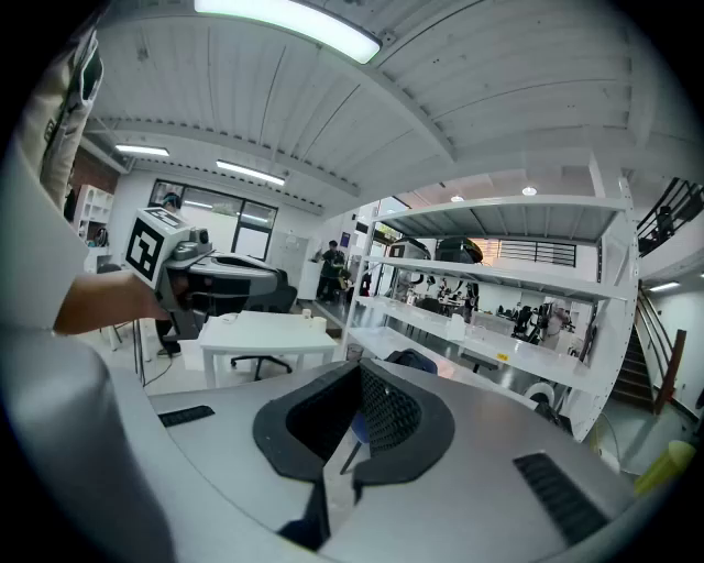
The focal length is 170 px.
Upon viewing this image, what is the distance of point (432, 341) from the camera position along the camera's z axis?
122.77 inches

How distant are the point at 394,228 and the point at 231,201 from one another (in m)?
4.524

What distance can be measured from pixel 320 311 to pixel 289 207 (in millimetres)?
3060

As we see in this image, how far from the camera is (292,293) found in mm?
1542

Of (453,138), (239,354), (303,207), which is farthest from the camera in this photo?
(303,207)

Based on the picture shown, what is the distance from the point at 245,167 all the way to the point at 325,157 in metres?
1.338

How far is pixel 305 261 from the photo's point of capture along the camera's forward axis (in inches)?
171.62

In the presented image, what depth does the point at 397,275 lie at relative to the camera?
83.98 inches

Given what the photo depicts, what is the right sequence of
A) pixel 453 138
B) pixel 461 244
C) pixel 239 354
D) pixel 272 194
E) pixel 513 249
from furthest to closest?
1. pixel 513 249
2. pixel 272 194
3. pixel 453 138
4. pixel 461 244
5. pixel 239 354

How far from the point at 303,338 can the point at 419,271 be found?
4.626 ft

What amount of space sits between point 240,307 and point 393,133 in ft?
7.473

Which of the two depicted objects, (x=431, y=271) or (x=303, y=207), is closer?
(x=431, y=271)

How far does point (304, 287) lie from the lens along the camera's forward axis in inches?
174.76

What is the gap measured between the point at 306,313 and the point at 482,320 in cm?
174.3

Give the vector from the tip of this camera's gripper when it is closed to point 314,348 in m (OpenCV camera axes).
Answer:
(-0.285, 0.377, 0.907)

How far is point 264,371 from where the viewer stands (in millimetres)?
1630

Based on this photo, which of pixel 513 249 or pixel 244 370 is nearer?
pixel 244 370

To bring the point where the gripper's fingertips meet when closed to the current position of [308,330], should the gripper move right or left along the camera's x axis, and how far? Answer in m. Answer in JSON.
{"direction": "left", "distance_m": 0.381}

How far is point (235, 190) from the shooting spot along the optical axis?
355.7 cm

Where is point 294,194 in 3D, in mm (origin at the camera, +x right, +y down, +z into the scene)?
(-1752, -2356, 4025)

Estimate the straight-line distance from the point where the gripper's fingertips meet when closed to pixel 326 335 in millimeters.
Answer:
1184

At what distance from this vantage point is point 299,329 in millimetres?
1192

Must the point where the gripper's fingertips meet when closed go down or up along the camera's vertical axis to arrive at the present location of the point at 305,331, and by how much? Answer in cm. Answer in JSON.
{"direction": "down", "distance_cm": 32.0}

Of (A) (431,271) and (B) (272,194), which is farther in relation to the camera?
(B) (272,194)

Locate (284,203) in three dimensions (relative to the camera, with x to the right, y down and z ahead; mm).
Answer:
(-2115, -2189, 4228)

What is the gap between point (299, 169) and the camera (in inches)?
95.92

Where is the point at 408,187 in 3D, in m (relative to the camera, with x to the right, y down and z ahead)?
(0.732, -1.400, 2.239)
